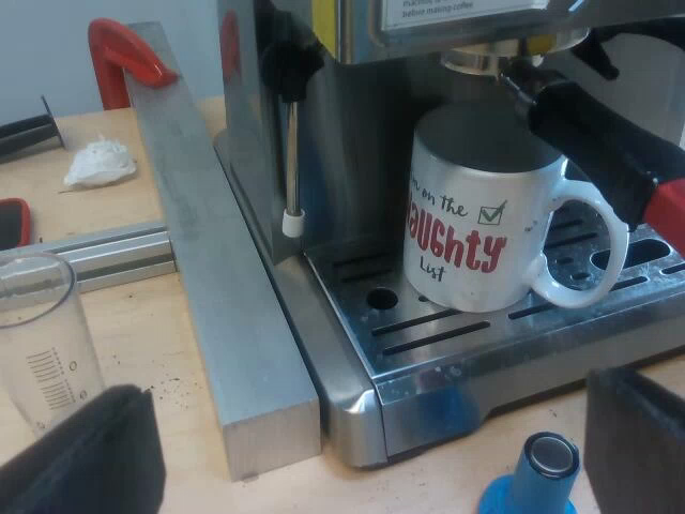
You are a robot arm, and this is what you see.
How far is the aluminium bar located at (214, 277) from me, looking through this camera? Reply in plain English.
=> In camera coordinates, the aluminium bar located at (214, 277) has a depth of 39.8 centimeters.
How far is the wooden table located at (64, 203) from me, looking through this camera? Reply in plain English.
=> In camera coordinates, the wooden table located at (64, 203) has a depth of 53.4 centimeters.
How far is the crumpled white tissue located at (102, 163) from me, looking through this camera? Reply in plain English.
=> In camera coordinates, the crumpled white tissue located at (102, 163) has a depth of 54.8 centimeters.
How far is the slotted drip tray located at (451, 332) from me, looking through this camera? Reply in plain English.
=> In camera coordinates, the slotted drip tray located at (451, 332) has a depth of 35.8 centimeters.
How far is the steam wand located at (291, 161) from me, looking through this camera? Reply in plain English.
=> In camera coordinates, the steam wand located at (291, 161) has a depth of 35.9 centimeters.
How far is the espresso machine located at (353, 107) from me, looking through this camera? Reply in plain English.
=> In camera coordinates, the espresso machine located at (353, 107) has a depth of 35.6 centimeters.
